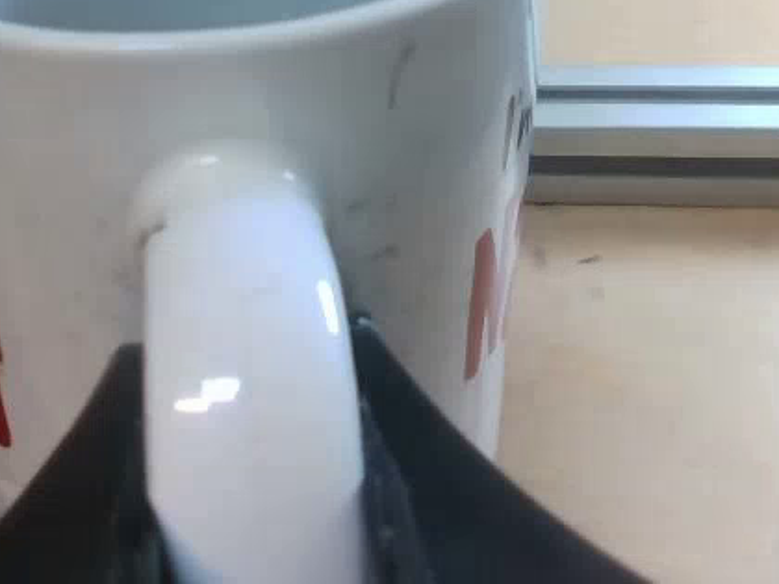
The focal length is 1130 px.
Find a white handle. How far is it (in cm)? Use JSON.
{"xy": [255, 462], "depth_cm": 8.6}
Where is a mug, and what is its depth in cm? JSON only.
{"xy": [201, 41], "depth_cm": 10.6}
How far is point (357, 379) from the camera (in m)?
0.096
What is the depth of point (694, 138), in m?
0.322
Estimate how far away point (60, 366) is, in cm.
12.9
